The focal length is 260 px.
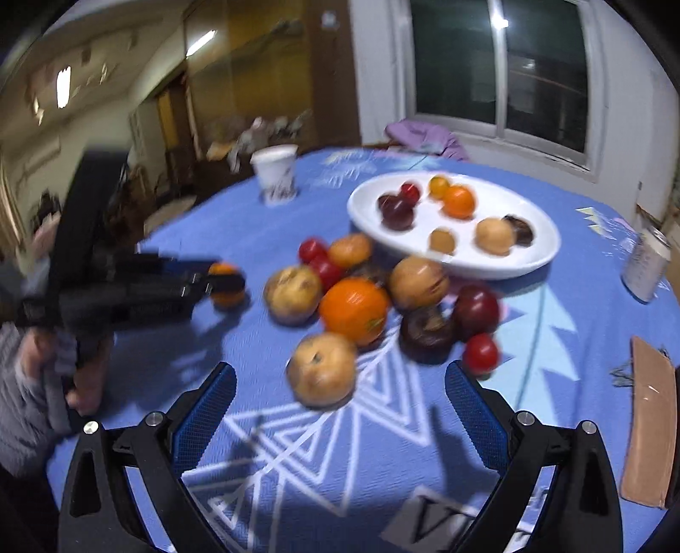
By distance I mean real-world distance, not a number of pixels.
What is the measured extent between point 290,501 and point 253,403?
0.071 meters

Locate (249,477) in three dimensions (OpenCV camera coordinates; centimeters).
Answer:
(-5.1, 10.3, 11.1)

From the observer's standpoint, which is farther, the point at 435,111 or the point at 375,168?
the point at 435,111

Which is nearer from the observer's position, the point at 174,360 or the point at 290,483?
the point at 290,483

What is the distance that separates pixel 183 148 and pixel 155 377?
1.915 metres

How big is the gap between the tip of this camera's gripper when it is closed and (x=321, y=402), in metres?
0.032

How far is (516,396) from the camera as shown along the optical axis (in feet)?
0.447

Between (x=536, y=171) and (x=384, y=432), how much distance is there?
56.75 inches

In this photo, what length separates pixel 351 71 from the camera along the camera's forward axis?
1.084 metres

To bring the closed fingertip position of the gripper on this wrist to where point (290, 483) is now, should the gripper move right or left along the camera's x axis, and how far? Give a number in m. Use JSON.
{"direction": "left", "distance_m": 0.029}

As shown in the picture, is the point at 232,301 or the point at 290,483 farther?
the point at 232,301

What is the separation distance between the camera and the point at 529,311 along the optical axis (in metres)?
0.189

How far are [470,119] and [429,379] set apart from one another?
1545 millimetres

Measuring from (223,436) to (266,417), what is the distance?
31 millimetres

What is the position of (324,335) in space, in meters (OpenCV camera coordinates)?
(-0.011, 0.028, 0.159)

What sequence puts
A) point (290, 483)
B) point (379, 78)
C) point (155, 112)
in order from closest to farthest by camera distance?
1. point (290, 483)
2. point (379, 78)
3. point (155, 112)

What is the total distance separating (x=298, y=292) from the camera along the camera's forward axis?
18.5cm

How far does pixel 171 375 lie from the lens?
0.548ft

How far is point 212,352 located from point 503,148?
1.472 metres

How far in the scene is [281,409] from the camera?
15.1 cm

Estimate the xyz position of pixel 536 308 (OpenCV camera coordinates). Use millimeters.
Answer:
(178, 17, 190)

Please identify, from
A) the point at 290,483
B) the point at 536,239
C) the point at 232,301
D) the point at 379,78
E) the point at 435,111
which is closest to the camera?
the point at 290,483

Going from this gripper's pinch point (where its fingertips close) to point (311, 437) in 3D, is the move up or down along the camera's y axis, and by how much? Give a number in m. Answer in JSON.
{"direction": "down", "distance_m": 0.049}

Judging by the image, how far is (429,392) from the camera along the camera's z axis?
0.152m

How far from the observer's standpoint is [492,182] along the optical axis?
42.7 cm

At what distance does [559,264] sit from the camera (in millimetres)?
234

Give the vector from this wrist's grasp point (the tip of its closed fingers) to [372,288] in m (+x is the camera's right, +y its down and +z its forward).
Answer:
(0.019, -0.038, 0.040)
